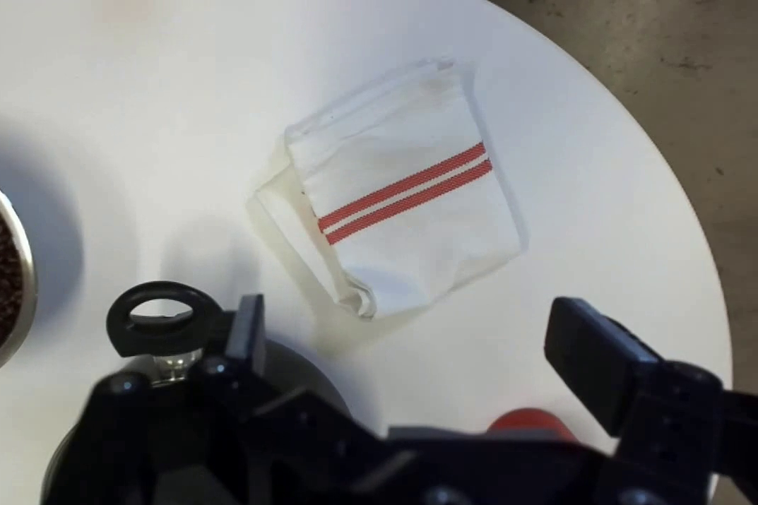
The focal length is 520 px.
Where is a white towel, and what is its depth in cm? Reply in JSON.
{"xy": [407, 230], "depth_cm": 43.5}
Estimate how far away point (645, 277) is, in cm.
44.4
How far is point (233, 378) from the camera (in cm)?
11.1
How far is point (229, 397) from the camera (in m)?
0.105
